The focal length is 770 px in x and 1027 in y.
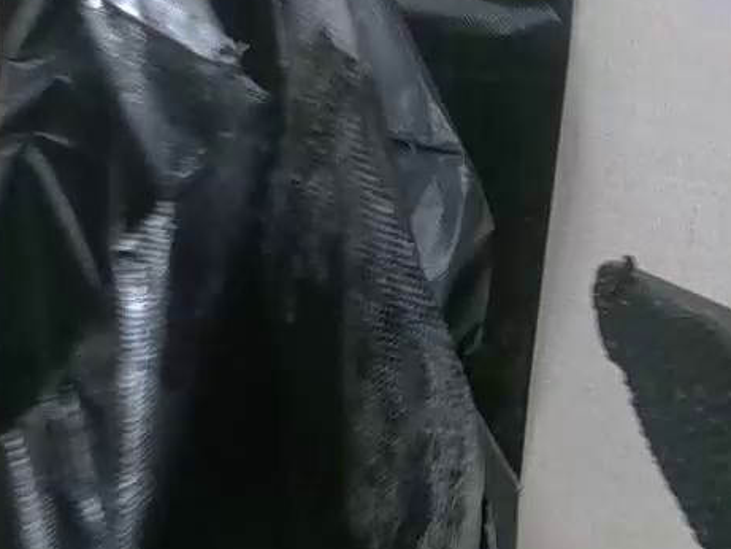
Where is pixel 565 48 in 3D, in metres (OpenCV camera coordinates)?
(0.067, -0.058, 0.283)

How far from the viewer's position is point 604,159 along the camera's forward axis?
11.69 inches

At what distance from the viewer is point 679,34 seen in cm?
27.9

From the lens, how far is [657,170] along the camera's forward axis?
291 mm

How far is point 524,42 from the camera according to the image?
28.3 centimetres

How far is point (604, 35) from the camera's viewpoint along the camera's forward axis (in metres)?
0.29

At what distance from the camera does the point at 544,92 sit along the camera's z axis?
11.23 inches

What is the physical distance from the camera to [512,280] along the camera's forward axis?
0.30 m

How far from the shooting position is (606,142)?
29.5 centimetres

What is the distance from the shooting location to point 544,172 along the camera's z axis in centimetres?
29.1
